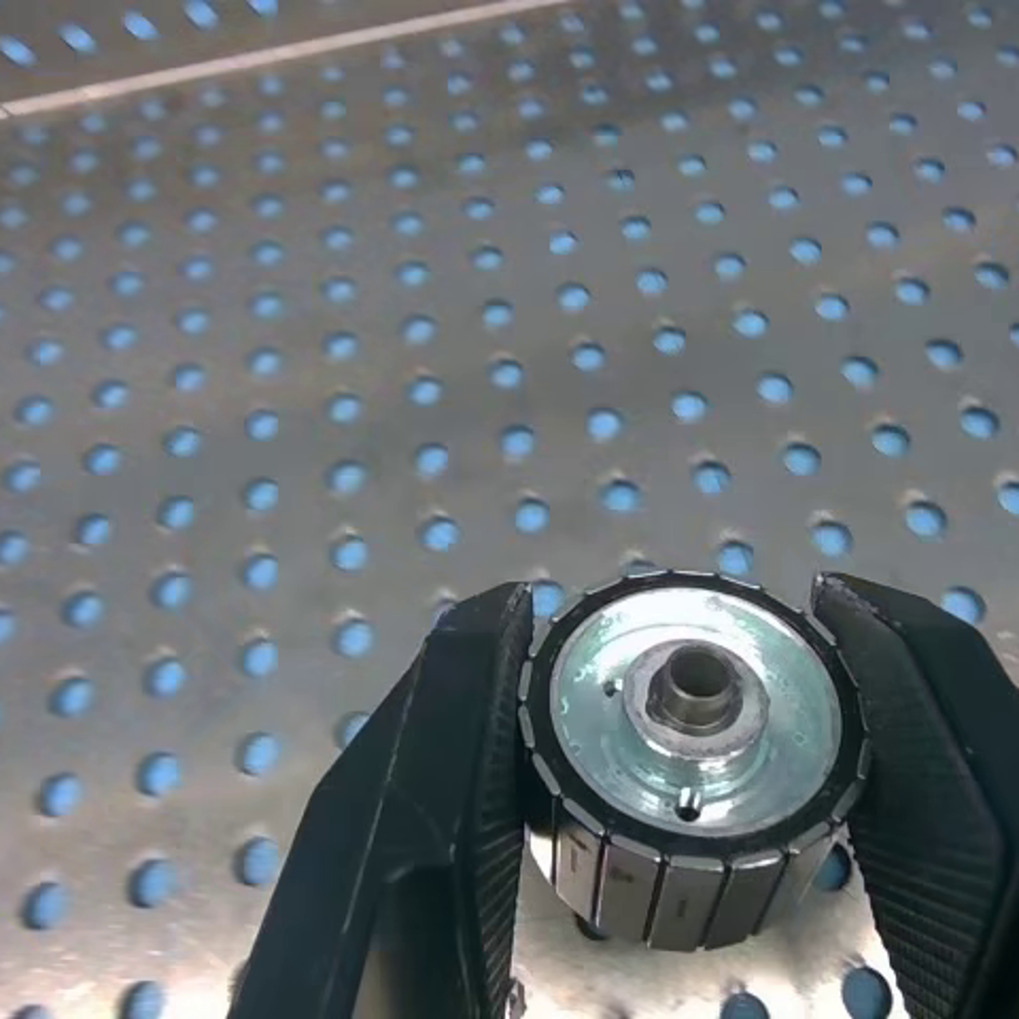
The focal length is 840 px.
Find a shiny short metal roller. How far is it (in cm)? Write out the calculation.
Position in the image: (695, 737)
Edge pixels: (680, 572), (711, 948)
Span in the image = sqrt((711 - 680)^2 + (948 - 572)^2) = 377 px
True span ≈ 3.9 cm
Depth = focal length * true span / span in the image = 840 * 3.9 / 377 = 8.7 cm
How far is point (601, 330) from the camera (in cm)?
18.1
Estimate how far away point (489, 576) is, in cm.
15.4
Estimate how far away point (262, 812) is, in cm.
13.5
